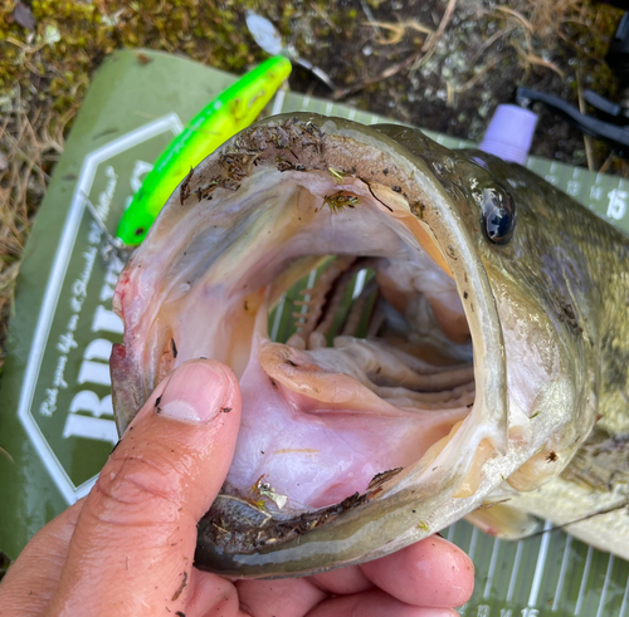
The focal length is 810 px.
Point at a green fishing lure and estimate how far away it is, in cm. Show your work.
Pixel: (200, 143)
Endpoints: (117, 234), (281, 58)
Apparent size = √((281 - 117)² + (234 - 58)²) = 241 px
True size ≈ 7.5 cm
Distance = focal length × true size / apparent size = 810 × 7.5 / 241 = 25.2 cm
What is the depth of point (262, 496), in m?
0.170
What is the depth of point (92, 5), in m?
0.284
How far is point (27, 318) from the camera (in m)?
0.264
